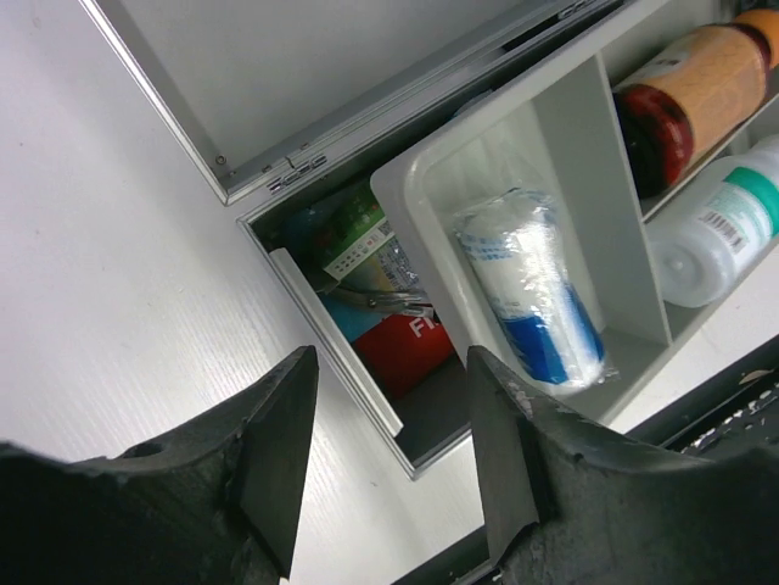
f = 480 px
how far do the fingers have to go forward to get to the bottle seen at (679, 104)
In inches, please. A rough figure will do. Looks like 3 in.
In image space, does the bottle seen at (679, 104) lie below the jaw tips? No.
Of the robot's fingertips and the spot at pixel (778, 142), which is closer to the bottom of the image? The robot's fingertips are closer to the bottom edge than the spot at pixel (778, 142).
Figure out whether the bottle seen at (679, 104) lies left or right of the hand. Easy: right.
